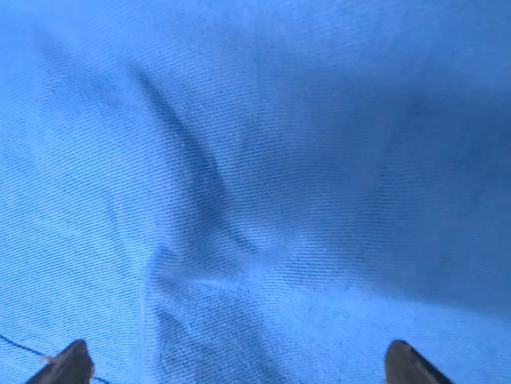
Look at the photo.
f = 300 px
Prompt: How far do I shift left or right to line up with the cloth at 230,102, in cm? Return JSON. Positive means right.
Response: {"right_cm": -0.4}

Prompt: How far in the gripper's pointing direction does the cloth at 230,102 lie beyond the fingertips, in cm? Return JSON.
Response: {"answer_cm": 5.7}

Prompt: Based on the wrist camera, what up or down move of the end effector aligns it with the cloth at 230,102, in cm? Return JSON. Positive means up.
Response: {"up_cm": 6.2}

